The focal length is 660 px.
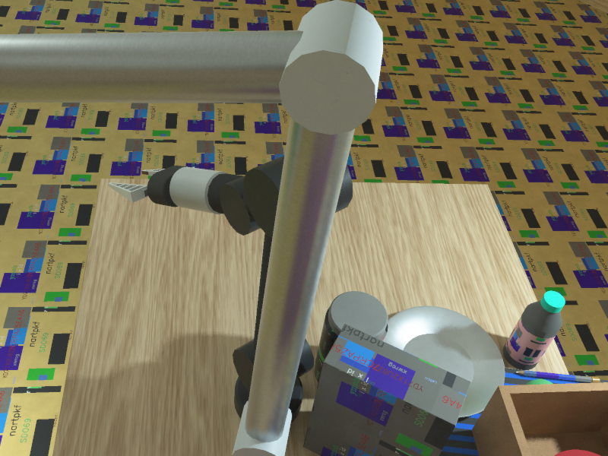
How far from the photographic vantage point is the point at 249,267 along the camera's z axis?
1.102m

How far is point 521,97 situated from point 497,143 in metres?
0.376

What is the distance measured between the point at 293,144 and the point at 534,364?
0.743m

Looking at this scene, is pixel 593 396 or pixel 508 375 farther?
pixel 508 375

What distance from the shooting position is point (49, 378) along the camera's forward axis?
1635 mm

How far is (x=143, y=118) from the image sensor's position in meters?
2.400

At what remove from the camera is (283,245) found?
0.477 m

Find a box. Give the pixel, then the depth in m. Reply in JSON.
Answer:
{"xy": [381, 401], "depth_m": 0.737}

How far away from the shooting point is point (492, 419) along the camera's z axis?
34.18 inches

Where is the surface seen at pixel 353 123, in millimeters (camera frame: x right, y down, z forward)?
(29, -60, 379)

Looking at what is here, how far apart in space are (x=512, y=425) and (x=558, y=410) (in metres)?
0.119

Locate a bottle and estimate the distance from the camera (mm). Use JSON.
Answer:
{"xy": [534, 331], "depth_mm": 953}

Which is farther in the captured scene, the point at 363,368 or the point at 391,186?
the point at 391,186

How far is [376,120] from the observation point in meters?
2.547

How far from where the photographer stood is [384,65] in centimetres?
283.3

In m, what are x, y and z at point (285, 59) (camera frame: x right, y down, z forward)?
(-0.011, -0.095, 0.372)

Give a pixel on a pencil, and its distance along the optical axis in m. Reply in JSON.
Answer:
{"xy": [559, 376], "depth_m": 1.005}

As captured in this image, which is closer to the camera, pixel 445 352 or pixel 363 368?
pixel 363 368

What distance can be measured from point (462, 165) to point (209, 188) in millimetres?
1683

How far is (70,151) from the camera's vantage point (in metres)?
2.230
